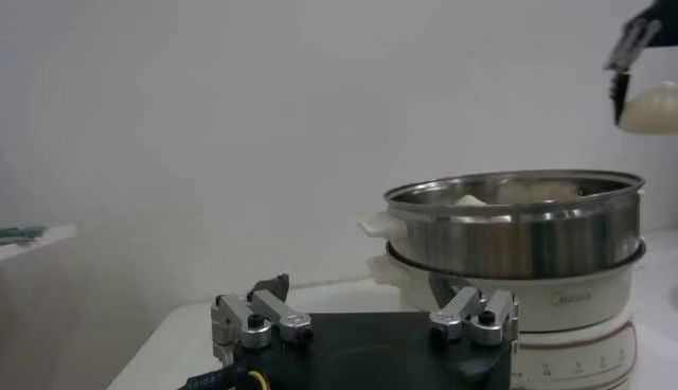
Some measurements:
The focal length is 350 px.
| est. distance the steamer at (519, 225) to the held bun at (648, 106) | 24.3 cm |
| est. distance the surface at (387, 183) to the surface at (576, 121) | 46.1 cm |
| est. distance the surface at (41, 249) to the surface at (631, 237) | 95.2 cm |
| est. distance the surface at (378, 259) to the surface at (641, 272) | 53.8 cm |
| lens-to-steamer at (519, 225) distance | 31.5 cm |
